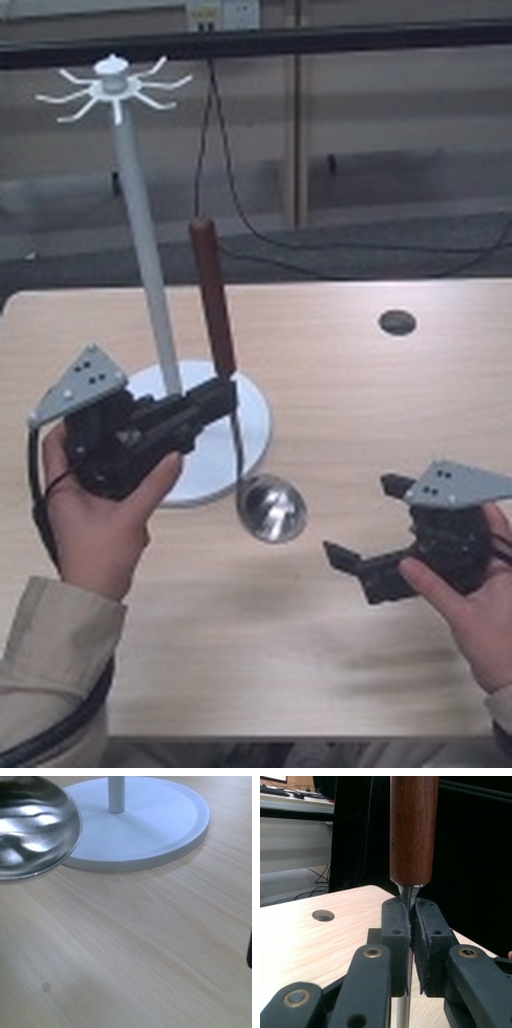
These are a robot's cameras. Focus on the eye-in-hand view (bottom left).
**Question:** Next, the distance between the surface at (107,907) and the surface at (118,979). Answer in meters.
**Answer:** 0.067 meters

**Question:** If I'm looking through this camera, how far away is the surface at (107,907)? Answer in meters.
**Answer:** 0.233 meters

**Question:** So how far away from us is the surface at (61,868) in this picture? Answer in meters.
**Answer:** 0.271 meters

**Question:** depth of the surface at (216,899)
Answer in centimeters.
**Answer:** 23.8 centimeters

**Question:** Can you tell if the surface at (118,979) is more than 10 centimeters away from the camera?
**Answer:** Yes

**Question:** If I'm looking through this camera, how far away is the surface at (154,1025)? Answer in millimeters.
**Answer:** 165 millimeters

